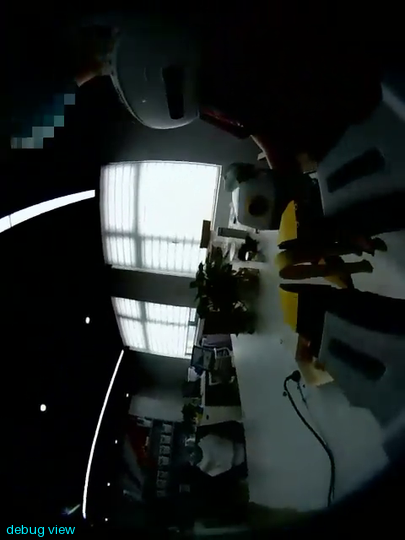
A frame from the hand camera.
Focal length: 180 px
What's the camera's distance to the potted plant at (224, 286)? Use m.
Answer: 0.96 meters
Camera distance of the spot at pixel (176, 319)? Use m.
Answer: 3.28 meters
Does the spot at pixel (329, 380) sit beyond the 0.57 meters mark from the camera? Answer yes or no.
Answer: no
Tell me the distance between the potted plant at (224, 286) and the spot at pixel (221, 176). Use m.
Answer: 1.78 meters
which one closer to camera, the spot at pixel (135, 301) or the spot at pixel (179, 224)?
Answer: the spot at pixel (179, 224)
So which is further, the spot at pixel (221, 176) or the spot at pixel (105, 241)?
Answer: the spot at pixel (105, 241)
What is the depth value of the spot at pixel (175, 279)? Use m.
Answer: 2.81 meters
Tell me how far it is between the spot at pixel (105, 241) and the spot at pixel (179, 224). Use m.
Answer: 1.27 meters
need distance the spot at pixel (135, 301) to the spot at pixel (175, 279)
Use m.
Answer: 0.91 meters
